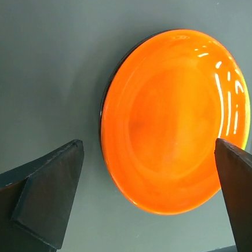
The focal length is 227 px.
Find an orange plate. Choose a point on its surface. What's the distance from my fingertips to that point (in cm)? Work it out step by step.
Where the fingertips would meet: pixel (148, 144), depth ≈ 14.9 cm
Orange plate: pixel (172, 122), depth ≈ 21.0 cm
Ahead = object depth - fingertip depth = 21.0 - 14.9 = 6.1 cm
Right of the fingertips ≈ 2.3 cm
Down from the fingertips ≈ -1.3 cm
Total distance = √(ahead² + right² + down²) = √(6.1² + 2.3² + (-1.3)²) = 6.6 cm
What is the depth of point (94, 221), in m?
0.191
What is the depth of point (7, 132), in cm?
15.5
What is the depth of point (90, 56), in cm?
17.5
